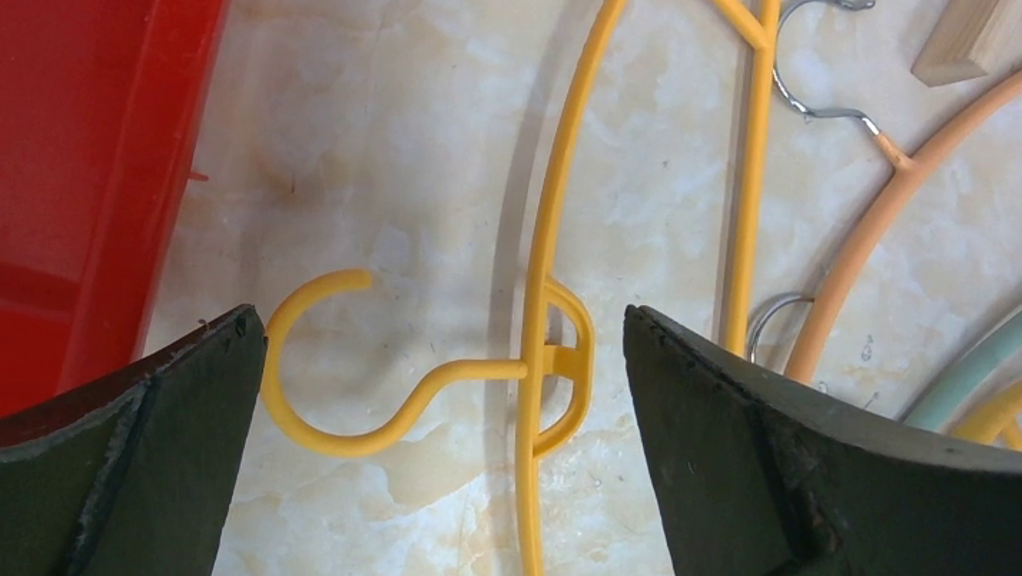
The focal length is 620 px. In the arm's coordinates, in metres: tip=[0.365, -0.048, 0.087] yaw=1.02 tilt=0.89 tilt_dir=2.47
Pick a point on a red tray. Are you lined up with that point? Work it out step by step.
Red tray: pixel (25, 12)
Spot straight below the gripper: (412, 298)
Offset right in the image ≈ -0.124 m
Offset up in the image ≈ 0.091 m
Image right, in the arm's axes = (cos(yaw), sin(yaw)) = (cos(1.02), sin(1.02)) = (0.523, 0.852)
Image up, in the arm's axes = (-sin(yaw), cos(yaw)) = (-0.852, 0.523)
Move = offset right · image right + offset up · image up = -0.124 · (0.523, 0.852) + 0.091 · (-0.852, 0.523) = (-0.142, -0.058) m
Goal = tip + move = (0.365, -0.048) + (-0.142, -0.058) = (0.223, -0.106) m
Distance to move = √((-0.142)² + (-0.058)²) = 0.153 m
Lined up (within 0.02 m)? 0.153 ≥ 0.02, so no
